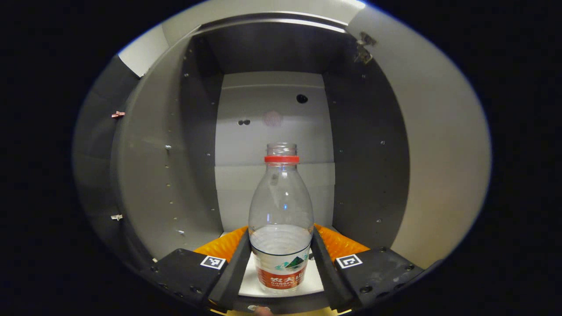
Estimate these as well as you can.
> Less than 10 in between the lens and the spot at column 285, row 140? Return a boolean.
False
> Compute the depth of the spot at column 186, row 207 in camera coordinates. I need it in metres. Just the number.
0.208
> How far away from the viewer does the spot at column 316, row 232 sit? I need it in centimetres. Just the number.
11.5
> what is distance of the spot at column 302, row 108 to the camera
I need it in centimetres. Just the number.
41.3
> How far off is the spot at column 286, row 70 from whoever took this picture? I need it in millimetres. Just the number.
408
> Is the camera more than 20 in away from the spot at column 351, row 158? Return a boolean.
False
